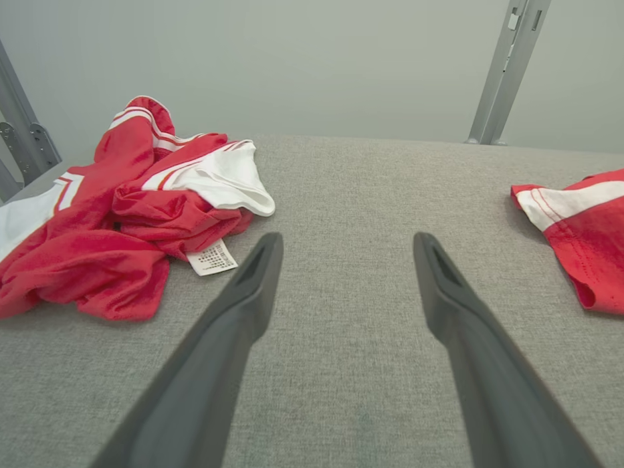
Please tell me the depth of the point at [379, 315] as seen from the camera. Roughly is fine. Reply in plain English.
The point at [379, 315] has a depth from the camera of 198 millimetres.
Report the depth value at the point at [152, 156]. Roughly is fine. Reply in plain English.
The point at [152, 156] lies at roughly 299 millimetres from the camera.
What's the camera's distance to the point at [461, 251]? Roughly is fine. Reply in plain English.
The z-distance from the camera to the point at [461, 251] is 236 millimetres.
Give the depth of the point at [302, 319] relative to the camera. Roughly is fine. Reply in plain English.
The photo places the point at [302, 319] at a depth of 197 millimetres.
